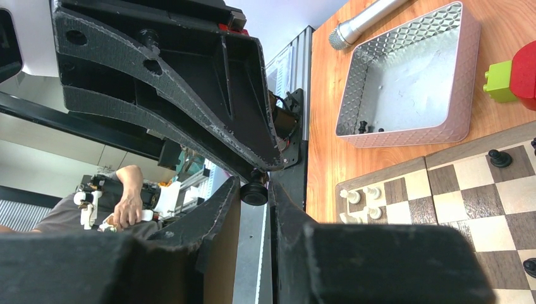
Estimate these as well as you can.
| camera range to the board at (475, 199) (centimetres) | 27 |
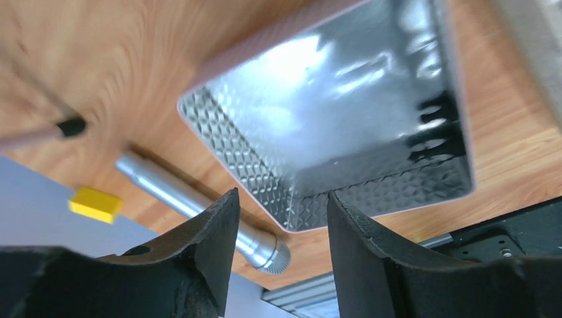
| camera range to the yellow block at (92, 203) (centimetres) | 35 |
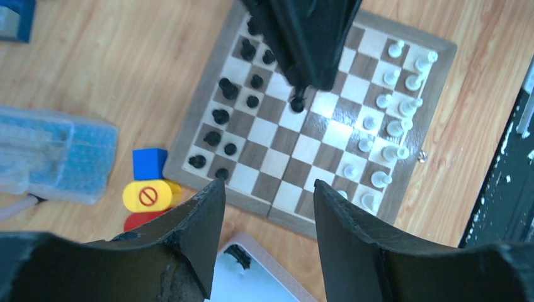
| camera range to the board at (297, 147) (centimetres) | 33 |
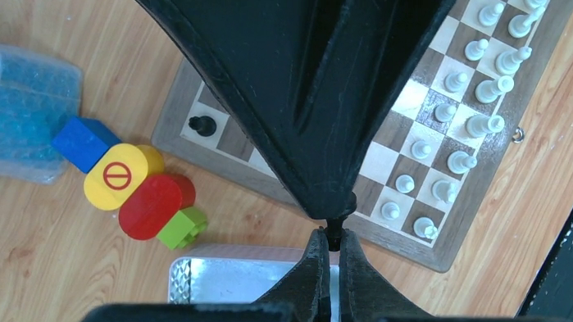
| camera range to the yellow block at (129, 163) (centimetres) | 30 |
